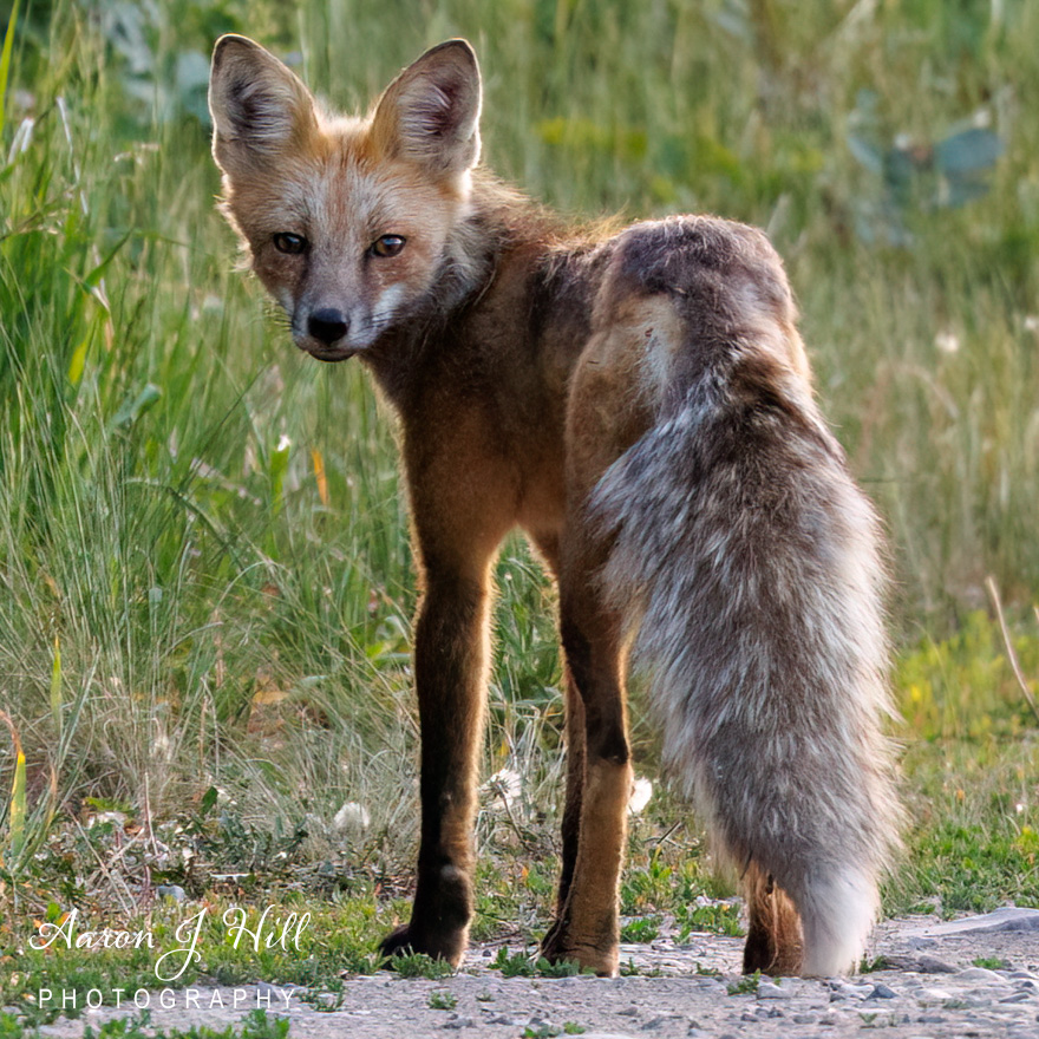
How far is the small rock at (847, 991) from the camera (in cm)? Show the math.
Opposite edges: (827, 985), (873, 987)
Actual size ≈ 9.9 cm
Size in the image = √((873 − 827)² + (987 − 985)²) = 46 px
Focal length ≈ 2920 px
Distance from the camera = focal length × actual size / size in the image = 2920 × 9.9 / 46 = 628.4 cm
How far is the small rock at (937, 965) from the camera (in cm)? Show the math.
Opposite edges: (917, 964), (958, 967)
Actual size ≈ 9.9 cm
Size in the image = √((958 − 917)² + (967 − 964)²) = 41 px
Distance from the camera = focal length × actual size / size in the image = 2920 × 9.9 / 41 = 705.1 cm
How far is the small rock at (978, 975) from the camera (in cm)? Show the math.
Opposite edges: (955, 975), (1006, 982)
Actual size ≈ 11.6 cm
Size in the image = √((1006 − 955)² + (982 − 975)²) = 51 px
Distance from the camera = focal length × actual size / size in the image = 2920 × 11.6 / 51 = 664.2 cm
